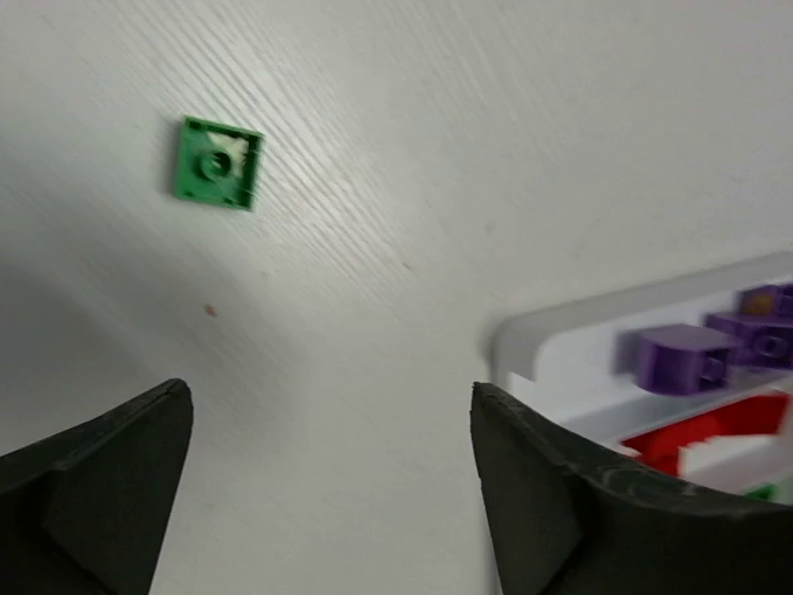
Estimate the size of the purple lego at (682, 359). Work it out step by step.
True span: about 5.6 cm
Opposite edges: (637, 359), (732, 359)
Apparent span = 732 - 637 = 95 px
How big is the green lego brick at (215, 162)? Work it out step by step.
True span: about 3.2 cm
Opposite edges: (178, 156), (258, 170)
Apparent span = sqrt((258 - 178)^2 + (170 - 156)^2) = 81 px
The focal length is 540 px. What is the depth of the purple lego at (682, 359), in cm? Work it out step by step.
Depth = focal length * true span / apparent span = 540 * 5.6 / 95 = 31.8 cm
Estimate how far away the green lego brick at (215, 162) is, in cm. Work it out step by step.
Depth = focal length * true span / apparent span = 540 * 3.2 / 81 = 21.3 cm
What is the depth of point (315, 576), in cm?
31.9
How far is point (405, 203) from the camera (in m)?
0.271
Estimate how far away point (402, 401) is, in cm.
30.4
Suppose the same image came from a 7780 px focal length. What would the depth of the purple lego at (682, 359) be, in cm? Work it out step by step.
Depth = focal length * true span / apparent span = 7780 * 5.6 / 95 = 458.6 cm
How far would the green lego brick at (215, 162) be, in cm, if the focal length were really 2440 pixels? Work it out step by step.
Depth = focal length * true span / apparent span = 2440 * 3.2 / 81 = 96.4 cm
